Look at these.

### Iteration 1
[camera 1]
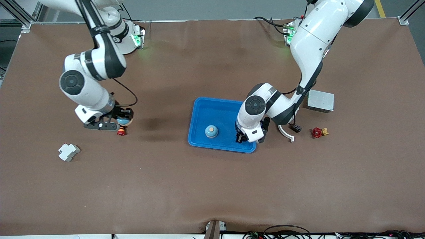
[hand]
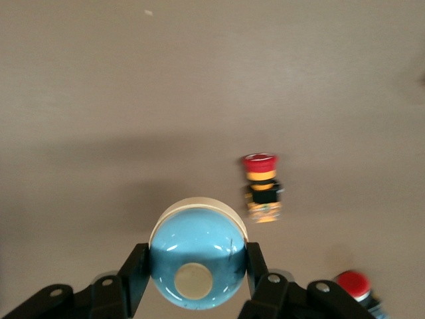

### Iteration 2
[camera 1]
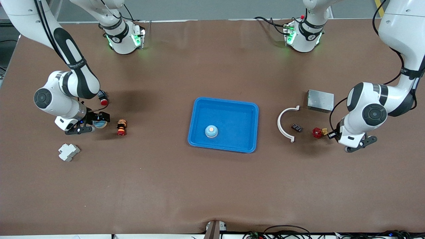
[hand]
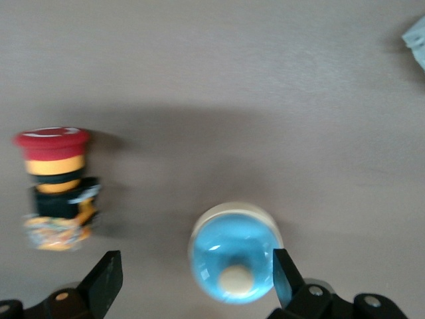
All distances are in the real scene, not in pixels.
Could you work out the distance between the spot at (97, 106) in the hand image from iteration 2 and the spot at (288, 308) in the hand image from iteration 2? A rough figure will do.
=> 0.16 m.
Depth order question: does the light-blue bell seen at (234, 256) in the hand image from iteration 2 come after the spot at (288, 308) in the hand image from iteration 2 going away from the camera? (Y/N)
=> Y.
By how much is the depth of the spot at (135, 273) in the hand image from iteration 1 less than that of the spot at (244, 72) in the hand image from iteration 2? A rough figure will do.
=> 0.03 m.
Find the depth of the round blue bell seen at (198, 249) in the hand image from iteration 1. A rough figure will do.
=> 0.14 m.
